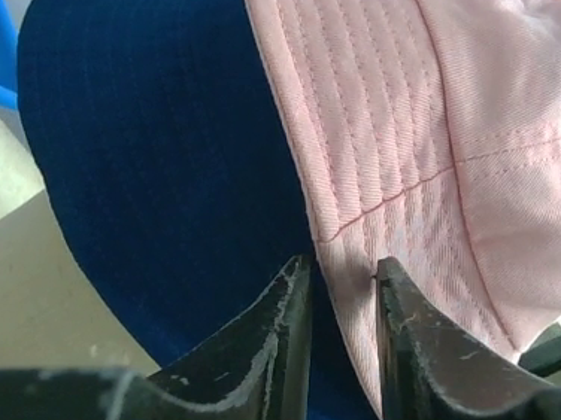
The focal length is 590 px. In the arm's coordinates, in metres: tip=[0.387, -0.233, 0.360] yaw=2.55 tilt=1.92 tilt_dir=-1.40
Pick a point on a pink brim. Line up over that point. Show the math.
Pink brim: at (363, 134)
Going straight down, the gripper lands at: (345, 268)
Error right in the picture ≈ -0.028 m (measured parallel to the ground, though from here the point appears right of the landing spot)
Error up in the picture ≈ 0.004 m
Picture right, in the arm's axes = (cos(yaw), sin(yaw)) = (cos(2.55), sin(2.55)) = (-0.830, 0.558)
Picture up, in the arm's axes = (-sin(yaw), cos(yaw)) = (-0.558, -0.830)
Move = error right × picture right + error up × picture up = -0.028 × (-0.830, 0.558) + 0.004 × (-0.558, -0.830) = (0.021, -0.019) m
Target = tip + move = (0.387, -0.233) + (0.021, -0.019) = (0.408, -0.252) m
Length of the move = √(0.021² + (-0.019)²) = 0.028 m
Lined up before the move (within 0.02 m)? 0.028 ≥ 0.02, so no
